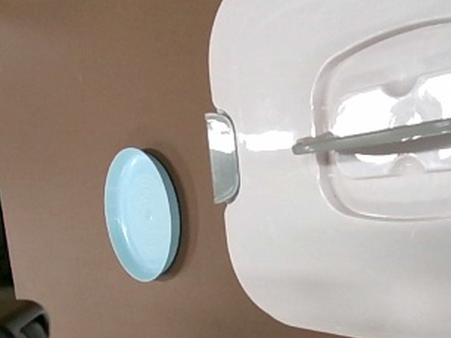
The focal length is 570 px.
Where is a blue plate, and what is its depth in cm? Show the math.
Pixel: (142, 208)
Edges: (142, 151), (142, 281)
Size in pixels = 281 − 151 = 130 px
Physical size ≈ 18.1 cm
Distance = focal length × physical size ÷ size in pixels = 570 × 18.1 ÷ 130 = 79.4 cm
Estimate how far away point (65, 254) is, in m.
1.031
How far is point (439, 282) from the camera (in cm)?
29.5
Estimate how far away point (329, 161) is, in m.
0.334
